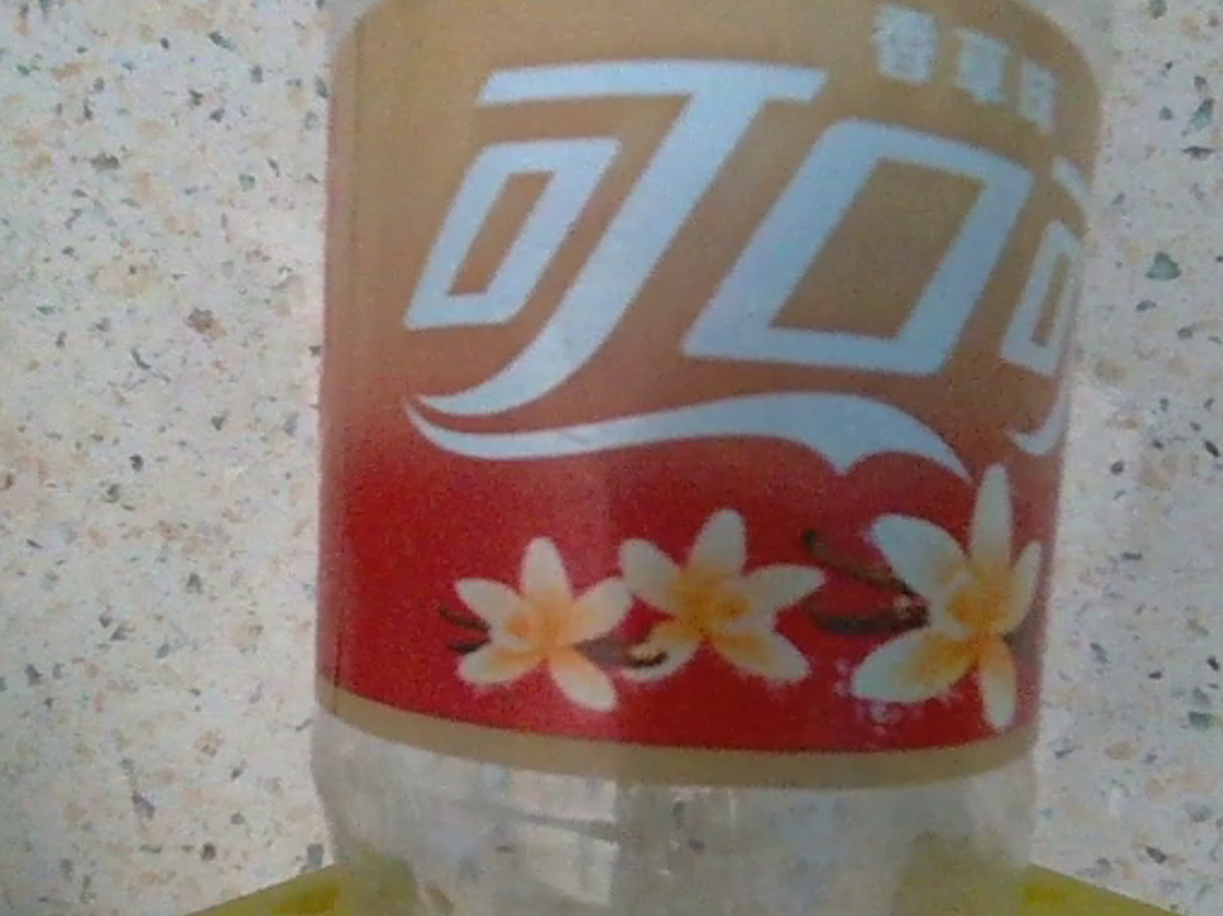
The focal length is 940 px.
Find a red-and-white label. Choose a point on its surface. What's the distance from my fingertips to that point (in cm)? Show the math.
Where the fingertips would meet: pixel (659, 897), depth ≈ 9.3 cm
Red-and-white label: pixel (707, 251), depth ≈ 5.0 cm
Forward = object depth - fingertip depth = 5.0 - 9.3 = -4.3 cm
Right of the fingertips ≈ 0.2 cm
Down from the fingertips ≈ -5.0 cm
Straight-line distance = sqrt(forward^2 + right^2 + down^2) = sqrt((-4.3)^2 + 0.2^2 + (-5.0)^2) = 6.6 cm
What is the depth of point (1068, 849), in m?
0.115
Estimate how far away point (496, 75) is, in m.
0.052
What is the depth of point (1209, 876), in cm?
11.4
